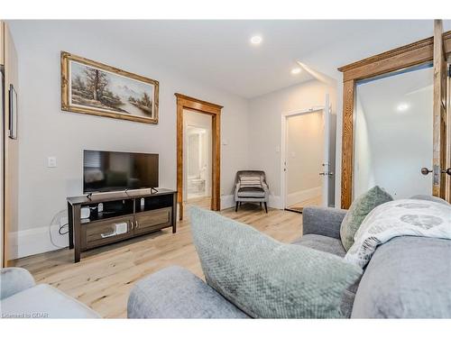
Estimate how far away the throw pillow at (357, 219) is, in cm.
114.5
